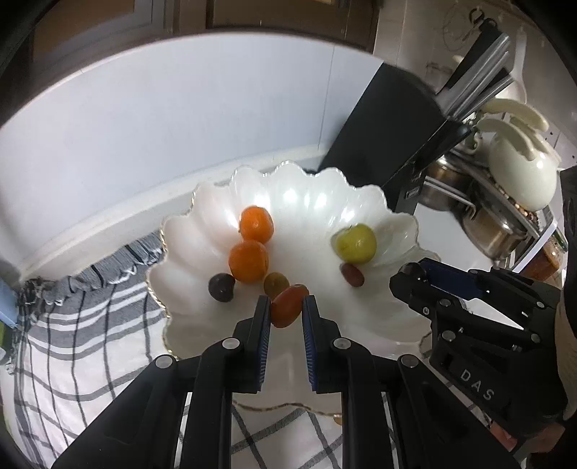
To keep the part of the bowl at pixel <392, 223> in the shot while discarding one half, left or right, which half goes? Left
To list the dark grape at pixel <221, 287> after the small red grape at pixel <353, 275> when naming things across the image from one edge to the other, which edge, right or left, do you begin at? Right
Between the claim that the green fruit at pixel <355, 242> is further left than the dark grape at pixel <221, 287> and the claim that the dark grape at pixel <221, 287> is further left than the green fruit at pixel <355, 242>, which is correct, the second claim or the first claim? The second claim
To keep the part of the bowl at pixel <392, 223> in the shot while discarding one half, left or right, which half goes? Left
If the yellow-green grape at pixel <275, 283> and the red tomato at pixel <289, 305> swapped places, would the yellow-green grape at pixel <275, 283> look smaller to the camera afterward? No
